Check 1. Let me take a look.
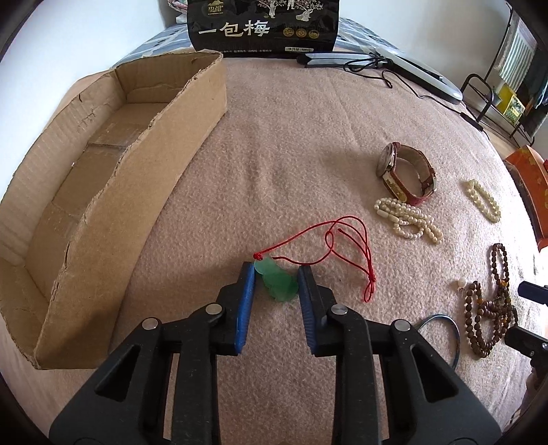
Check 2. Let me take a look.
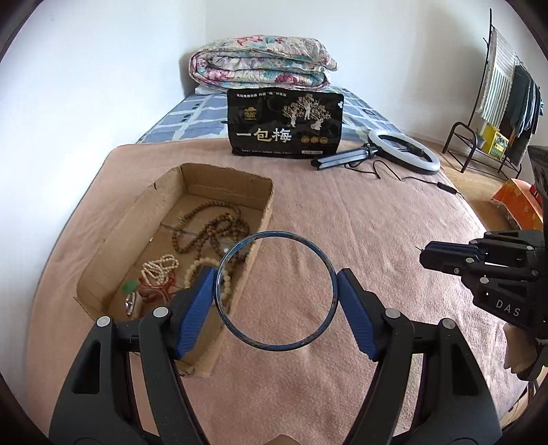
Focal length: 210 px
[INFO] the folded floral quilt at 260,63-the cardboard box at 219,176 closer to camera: the cardboard box
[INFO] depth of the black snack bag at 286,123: 399 mm
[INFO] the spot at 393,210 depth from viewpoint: 356 mm
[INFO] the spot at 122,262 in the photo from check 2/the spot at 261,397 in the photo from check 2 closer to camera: the spot at 261,397 in the photo from check 2
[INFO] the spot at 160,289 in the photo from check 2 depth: 201 mm
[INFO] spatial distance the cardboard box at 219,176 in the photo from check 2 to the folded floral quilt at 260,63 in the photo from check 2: 861 mm
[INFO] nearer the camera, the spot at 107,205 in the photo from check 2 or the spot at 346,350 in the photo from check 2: the spot at 346,350 in the photo from check 2
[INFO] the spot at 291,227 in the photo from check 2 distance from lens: 312 mm
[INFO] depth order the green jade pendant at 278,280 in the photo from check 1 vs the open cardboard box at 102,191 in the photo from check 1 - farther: the green jade pendant
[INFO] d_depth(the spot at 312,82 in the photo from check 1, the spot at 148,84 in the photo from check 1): 59 mm
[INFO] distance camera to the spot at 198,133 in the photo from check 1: 148 mm
